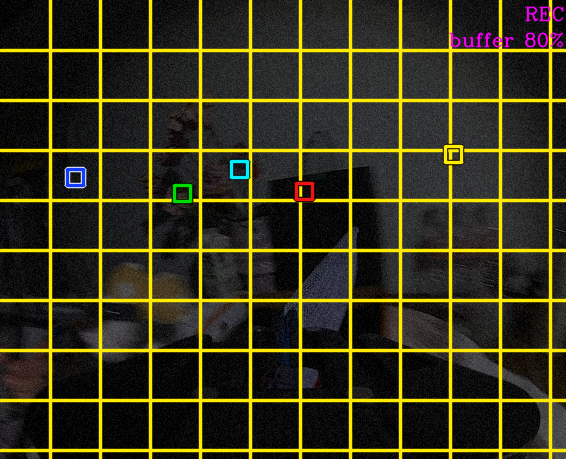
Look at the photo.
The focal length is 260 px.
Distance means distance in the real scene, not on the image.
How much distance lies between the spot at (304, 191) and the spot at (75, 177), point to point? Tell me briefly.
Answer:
About 176.3 cm, straight-line.
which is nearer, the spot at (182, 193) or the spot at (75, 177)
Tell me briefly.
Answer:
The spot at (182, 193) is nearer.
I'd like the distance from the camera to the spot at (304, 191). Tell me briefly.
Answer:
Approximately 58.0 cm.
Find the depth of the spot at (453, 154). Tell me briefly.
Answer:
Roughly 47.3 cm.
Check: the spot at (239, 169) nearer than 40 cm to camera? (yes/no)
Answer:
No
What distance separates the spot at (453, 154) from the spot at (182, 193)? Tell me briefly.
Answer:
They're about 65.4 cm apart.
